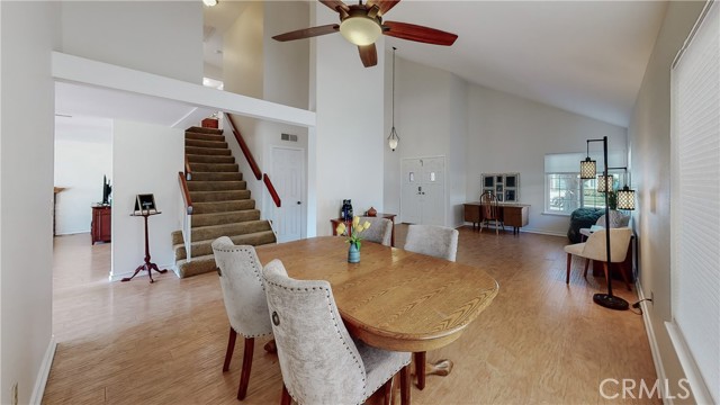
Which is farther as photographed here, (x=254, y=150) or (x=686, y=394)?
(x=254, y=150)

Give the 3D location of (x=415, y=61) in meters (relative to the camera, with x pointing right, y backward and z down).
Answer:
(1.53, -7.78, -3.87)

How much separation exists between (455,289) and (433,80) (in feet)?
24.5

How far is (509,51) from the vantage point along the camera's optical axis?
3621mm

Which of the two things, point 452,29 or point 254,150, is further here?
point 254,150

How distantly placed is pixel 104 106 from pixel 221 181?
244cm

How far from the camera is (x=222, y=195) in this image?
5.25 meters

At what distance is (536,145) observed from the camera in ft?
23.6

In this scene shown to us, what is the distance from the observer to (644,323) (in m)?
2.59

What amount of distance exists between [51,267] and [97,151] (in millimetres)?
6883

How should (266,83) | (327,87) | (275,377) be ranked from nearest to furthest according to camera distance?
1. (275,377)
2. (327,87)
3. (266,83)

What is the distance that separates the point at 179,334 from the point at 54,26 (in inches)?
109

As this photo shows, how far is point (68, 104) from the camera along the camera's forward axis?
10.5ft

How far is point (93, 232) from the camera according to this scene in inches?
238

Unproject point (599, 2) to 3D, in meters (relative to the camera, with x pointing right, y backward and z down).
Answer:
(1.64, -1.95, -1.37)

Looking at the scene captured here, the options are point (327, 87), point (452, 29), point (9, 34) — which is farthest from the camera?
point (327, 87)

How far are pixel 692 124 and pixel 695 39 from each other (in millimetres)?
385

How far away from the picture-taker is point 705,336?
1209 mm

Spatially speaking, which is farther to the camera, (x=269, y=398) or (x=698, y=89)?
(x=269, y=398)

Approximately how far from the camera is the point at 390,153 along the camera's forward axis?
28.0 ft

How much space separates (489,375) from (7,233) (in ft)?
8.94

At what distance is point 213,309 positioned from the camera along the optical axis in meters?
2.93

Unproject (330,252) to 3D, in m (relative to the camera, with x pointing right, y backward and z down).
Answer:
(-0.24, -2.28, 0.40)
